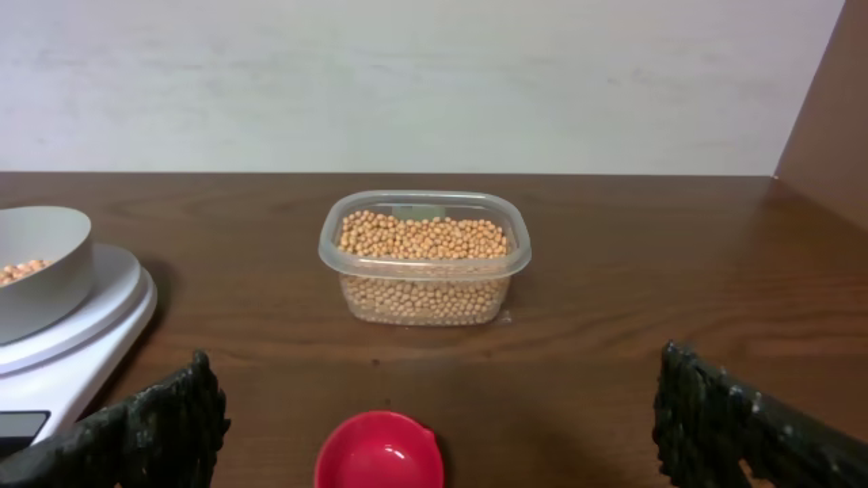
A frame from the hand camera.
Q: How far vertically does the scoop at (377, 453) sit from the gripper's forward line, in the gripper's own frame? In mm, please. A rough figure will do. Return JSON. Positive means down.
A: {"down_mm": 132}
Q: Which way is the scoop at (377, 453) from the gripper, left or right? Return JSON.
A: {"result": "left"}
Q: How far is the fingertip position from the scale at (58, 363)? In mm, please. A rough figure will do. Return JSON.
A: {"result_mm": 305}
Q: Sideways, where's the bowl at (44, 231) compared to the fingertips? In mm, please. A rough figure will do. Return JSON. Use signs: + is right.
A: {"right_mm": -291}
Q: Along the gripper's pointing direction, would the bowl at (44, 231) lie beyond a 100 millimeters advance? Return JSON.
A: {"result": true}
